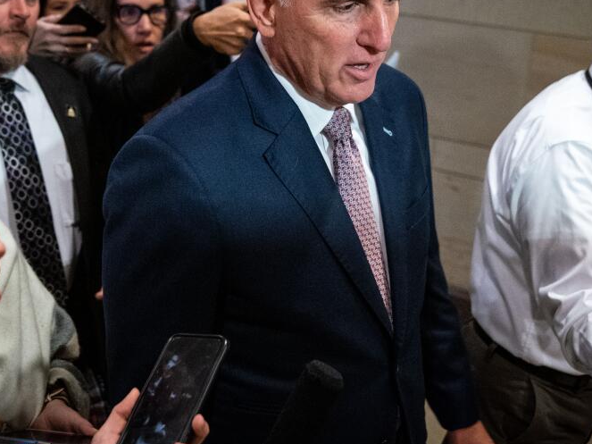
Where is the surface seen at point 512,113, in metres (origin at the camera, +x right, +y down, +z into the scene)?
(1.13, -0.57, 4.11)

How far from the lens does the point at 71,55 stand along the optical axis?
291cm

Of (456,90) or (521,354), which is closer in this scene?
(521,354)

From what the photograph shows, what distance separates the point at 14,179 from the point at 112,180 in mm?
979

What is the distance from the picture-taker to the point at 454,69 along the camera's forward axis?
13.8 ft

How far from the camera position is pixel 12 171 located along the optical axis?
91.8 inches

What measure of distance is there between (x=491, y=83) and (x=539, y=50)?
0.30 metres

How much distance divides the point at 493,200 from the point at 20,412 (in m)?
1.30

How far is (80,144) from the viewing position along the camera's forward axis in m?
2.53

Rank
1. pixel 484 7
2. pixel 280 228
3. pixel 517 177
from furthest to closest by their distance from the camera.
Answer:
pixel 484 7
pixel 517 177
pixel 280 228

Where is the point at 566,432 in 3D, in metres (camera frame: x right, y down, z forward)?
(0.70, 0.55, 2.08)

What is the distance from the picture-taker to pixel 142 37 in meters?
3.19

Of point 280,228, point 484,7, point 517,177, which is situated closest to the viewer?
point 280,228

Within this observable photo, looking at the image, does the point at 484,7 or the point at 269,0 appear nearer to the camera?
the point at 269,0

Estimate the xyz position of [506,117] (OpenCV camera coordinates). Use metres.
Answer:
(1.11, -0.55, 4.14)

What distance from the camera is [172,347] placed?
108 cm

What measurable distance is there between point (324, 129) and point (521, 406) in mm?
993

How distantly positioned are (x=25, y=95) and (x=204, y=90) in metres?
1.19

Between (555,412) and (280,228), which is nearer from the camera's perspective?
(280,228)

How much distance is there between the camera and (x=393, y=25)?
1517mm

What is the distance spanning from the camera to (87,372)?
237 centimetres

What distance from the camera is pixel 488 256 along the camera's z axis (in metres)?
2.17

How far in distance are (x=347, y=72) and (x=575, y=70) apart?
273 cm
